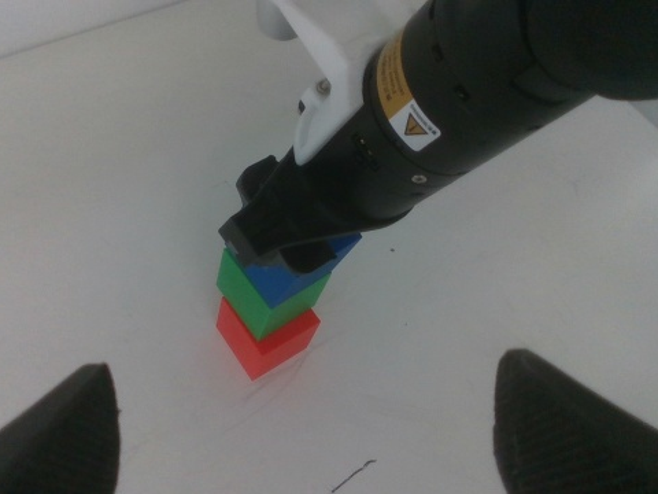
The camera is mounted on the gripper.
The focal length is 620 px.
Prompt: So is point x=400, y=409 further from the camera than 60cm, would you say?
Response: no

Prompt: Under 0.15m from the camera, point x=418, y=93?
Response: no

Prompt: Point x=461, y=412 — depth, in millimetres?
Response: approx. 475mm

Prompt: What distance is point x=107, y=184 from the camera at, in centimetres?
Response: approx. 52.7cm

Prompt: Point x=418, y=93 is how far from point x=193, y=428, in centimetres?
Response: approx. 30.7cm

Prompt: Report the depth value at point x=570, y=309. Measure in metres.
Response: approx. 0.544m

